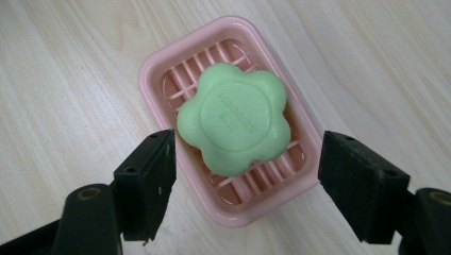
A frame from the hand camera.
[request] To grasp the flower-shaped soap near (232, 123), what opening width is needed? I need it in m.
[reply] 0.059 m
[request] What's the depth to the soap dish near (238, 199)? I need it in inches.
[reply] 6.2 in
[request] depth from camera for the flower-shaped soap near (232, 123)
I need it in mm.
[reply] 122 mm
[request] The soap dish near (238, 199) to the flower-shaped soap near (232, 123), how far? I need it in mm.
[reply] 62 mm
